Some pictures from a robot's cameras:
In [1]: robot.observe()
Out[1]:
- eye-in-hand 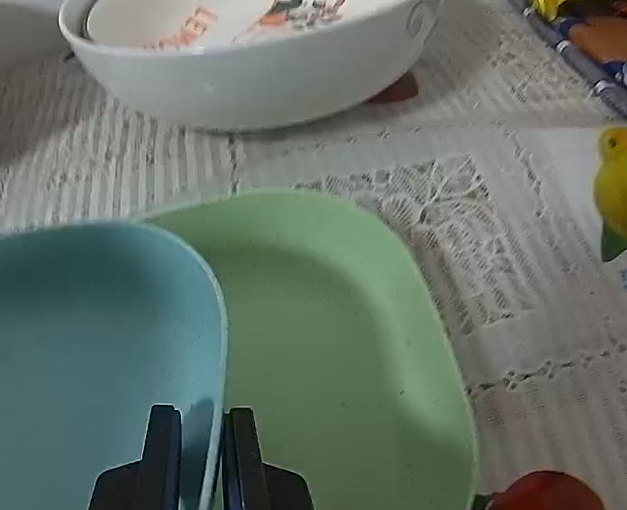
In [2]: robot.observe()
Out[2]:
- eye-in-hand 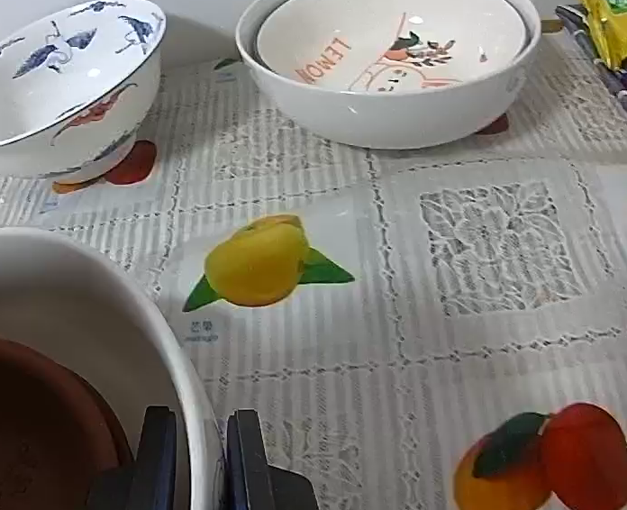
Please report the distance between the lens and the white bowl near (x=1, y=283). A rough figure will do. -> Somewhere near 129 mm.
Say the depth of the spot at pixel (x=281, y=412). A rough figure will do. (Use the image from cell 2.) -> The camera is 245 mm from the spot at pixel (x=281, y=412).
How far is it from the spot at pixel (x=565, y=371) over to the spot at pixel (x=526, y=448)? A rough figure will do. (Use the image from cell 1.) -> Approximately 31 mm.
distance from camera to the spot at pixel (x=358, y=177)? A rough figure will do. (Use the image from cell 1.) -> 233 mm or so.
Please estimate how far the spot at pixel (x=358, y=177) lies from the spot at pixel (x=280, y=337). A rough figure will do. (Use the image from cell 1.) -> Best guess: 82 mm.
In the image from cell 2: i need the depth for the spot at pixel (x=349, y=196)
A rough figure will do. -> It's about 318 mm away.
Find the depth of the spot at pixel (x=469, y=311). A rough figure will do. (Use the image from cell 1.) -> Roughly 189 mm from the viewpoint.
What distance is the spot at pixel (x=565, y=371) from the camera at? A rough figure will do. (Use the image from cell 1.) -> The depth is 172 mm.
